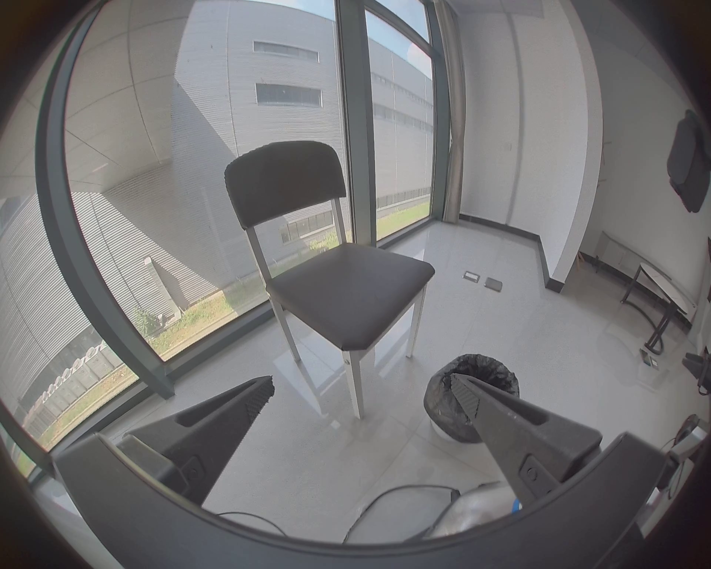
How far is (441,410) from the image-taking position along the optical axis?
1.444ft

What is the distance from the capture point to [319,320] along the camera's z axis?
14.90 inches

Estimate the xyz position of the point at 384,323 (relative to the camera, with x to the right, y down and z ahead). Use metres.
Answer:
(0.056, 0.076, 0.375)

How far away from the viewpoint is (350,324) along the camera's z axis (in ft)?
1.192

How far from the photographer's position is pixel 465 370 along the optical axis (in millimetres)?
503

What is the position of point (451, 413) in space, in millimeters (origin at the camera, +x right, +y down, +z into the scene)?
(247, 334, 410)

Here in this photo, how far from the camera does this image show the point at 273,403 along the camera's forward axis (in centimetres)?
65.0

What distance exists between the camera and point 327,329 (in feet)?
1.198

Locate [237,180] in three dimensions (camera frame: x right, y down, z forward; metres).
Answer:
(-0.268, -0.236, 0.359)

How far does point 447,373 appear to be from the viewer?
462 mm

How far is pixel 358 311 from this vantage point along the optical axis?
388mm

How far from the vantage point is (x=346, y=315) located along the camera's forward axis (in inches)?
15.02
